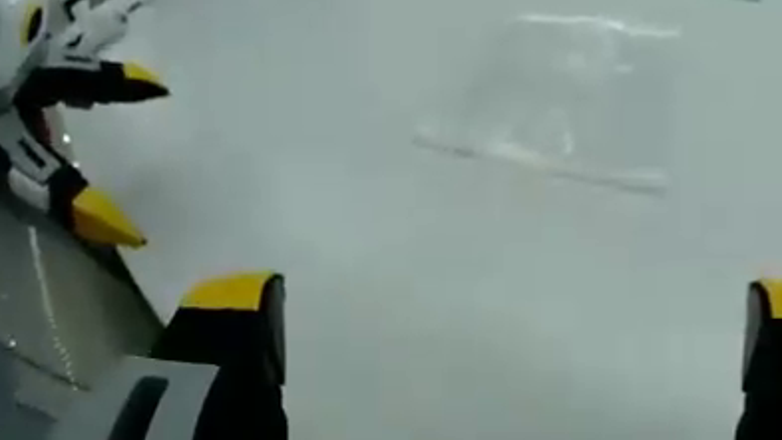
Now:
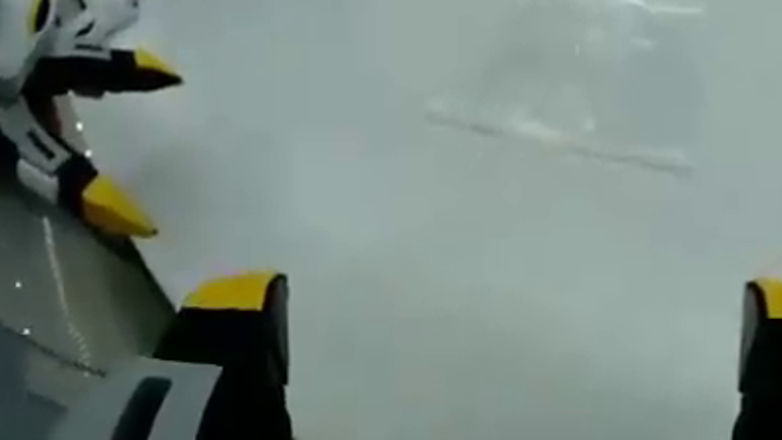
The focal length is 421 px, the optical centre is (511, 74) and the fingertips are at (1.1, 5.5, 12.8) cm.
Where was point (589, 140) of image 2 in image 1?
[569, 162]
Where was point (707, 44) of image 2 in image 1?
[689, 65]
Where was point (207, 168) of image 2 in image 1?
[195, 181]
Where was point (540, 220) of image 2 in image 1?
[522, 240]
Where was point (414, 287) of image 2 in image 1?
[401, 303]
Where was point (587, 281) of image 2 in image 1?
[569, 300]
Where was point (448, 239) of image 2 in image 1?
[433, 258]
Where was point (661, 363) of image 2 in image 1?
[644, 379]
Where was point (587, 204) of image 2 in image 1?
[568, 224]
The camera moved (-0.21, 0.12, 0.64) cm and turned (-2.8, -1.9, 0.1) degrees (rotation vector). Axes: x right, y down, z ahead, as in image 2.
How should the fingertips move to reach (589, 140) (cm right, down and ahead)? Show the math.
Same point in image 1: (569, 162)
Lens distortion: small
With the camera's turn undone = (569, 162) rotated by (2.8, 1.9, -0.1) degrees = (583, 141)
Parallax in x = 583 - 589 = -6 px, too small to triangulate
Depth ≈ 25.1 cm
Right of the camera = (x - centre x) · depth / focal length = (589 - 511) · 25.1 / 421 = 4.7 cm
Down from the camera = (y - centre y) · depth / focal length = (140 - 74) · 25.1 / 421 = 3.9 cm
Offset = (right, down, depth) - fingertips = (4.7, 3.9, 25.1) - (1.1, 5.5, 12.8) = (3.6, -1.6, 12.3) cm
Between the fingers? no
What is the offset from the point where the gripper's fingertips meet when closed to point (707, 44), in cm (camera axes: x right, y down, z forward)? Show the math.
Same point in image 1: (689, 65)
Lens distortion: too large to triangulate
Depth ≈ 33.1 cm
Right of the camera ≈ 16.7 cm
Down from the camera ≈ -2.5 cm
Offset = (right, down, depth) - fingertips = (16.7, -2.5, 33.1) - (1.1, 5.5, 12.8) = (15.6, -8.0, 20.3) cm
Between the fingers? no
